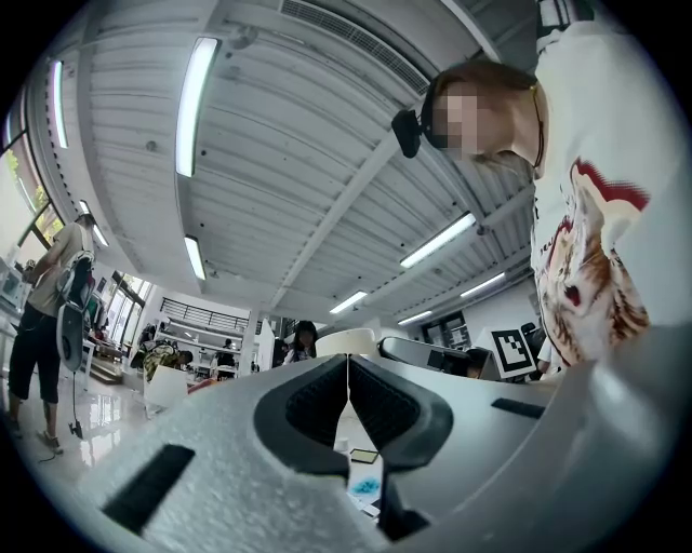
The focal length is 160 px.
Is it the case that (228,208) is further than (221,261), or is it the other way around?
(221,261)

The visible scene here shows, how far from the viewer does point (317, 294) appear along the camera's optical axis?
13.040 feet

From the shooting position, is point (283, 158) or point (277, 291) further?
point (277, 291)

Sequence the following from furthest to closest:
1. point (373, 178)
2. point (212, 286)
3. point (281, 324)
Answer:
1. point (281, 324)
2. point (212, 286)
3. point (373, 178)

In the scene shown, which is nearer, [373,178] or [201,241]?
[373,178]

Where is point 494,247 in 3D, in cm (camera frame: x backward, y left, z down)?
(-265.4, -305.5, -56.7)

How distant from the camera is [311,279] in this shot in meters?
3.440

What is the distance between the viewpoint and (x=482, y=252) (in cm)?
289.4

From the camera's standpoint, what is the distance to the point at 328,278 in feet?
11.314

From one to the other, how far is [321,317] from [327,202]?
400.2 centimetres

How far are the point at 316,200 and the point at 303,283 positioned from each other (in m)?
2.098

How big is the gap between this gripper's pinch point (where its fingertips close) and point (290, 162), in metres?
1.963

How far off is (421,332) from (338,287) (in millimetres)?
4482

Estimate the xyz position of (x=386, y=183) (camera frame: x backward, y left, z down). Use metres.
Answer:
(-1.754, -0.478, -1.096)

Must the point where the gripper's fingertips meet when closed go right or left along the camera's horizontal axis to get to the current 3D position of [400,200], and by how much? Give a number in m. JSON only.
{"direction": "right", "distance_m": 0.697}

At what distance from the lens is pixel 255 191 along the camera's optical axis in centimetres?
171.3

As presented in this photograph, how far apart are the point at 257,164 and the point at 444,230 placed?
2377 millimetres

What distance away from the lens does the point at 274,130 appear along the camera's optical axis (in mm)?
1182

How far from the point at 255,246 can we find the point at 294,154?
165.6 cm

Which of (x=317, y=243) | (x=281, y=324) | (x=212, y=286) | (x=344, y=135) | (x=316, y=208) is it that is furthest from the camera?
(x=281, y=324)

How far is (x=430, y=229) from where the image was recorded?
7.803 ft

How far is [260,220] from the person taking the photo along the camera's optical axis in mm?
2092

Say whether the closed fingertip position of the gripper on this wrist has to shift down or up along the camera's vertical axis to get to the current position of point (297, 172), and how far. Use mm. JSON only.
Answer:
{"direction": "up", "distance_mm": 1197}

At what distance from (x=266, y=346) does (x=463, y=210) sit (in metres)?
7.711

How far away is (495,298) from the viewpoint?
4392 millimetres

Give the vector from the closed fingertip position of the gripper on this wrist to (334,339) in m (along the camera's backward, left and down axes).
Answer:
(-0.113, 0.024, 0.038)

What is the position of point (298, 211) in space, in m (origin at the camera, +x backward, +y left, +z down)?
(-2.027, 0.622, -0.849)
